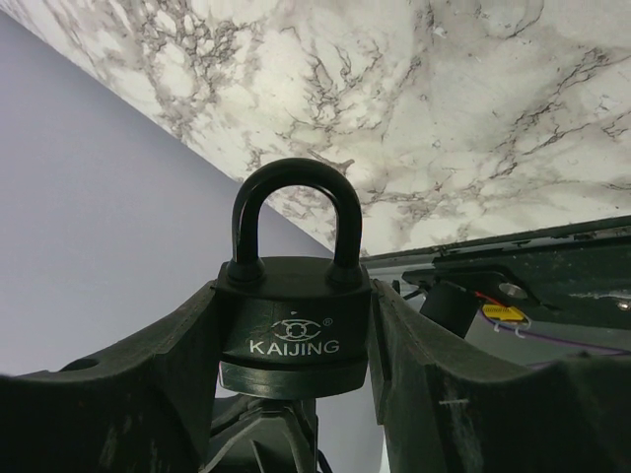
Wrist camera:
Teleop here, how wide is the black padlock seen at (294, 310) so I can set the jaws in centimetres?
Answer: 5 cm.
Distance between the black padlock seen at (294, 310) and the shackle seen at (292, 171) please
Report lengths in centimetres.
Answer: 5 cm.
Guess how far the shackle seen at (292, 171) is from the lens. Report lengths in centimetres.
Answer: 12 cm.
